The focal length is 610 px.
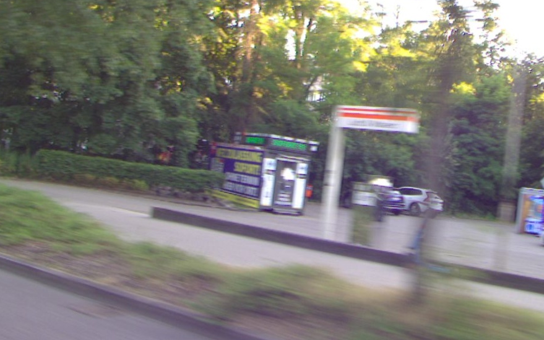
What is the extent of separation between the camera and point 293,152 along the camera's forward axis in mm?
27895

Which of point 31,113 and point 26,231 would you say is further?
point 31,113

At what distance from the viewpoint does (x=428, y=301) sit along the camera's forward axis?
5.58 metres

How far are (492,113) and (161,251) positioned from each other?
40798 mm

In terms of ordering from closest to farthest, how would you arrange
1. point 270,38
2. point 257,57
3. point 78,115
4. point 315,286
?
point 315,286
point 270,38
point 78,115
point 257,57

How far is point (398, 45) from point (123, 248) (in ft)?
17.3

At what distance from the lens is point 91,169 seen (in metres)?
27.3

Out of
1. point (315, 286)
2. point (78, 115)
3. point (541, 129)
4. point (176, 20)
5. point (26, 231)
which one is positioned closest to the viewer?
point (315, 286)

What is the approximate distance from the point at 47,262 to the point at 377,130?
6668 mm

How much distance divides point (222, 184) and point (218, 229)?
1333 cm

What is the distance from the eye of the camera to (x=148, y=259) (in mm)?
8398

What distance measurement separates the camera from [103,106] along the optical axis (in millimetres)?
28850

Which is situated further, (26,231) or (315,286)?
(26,231)

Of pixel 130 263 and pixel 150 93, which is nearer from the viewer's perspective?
pixel 130 263

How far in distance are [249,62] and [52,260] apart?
3203 centimetres

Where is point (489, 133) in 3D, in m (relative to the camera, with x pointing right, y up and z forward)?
(16.60, 2.75, 44.80)

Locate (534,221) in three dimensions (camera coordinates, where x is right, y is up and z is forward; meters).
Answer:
(13.38, -2.51, 29.50)

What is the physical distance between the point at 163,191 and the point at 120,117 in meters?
3.95

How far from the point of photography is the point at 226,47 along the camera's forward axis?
145ft

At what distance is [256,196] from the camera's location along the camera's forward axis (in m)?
27.6

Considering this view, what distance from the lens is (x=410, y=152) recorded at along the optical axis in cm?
4028

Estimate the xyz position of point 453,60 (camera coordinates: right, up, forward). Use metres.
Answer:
(1.79, 1.04, 5.84)

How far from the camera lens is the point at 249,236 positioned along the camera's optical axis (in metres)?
13.6
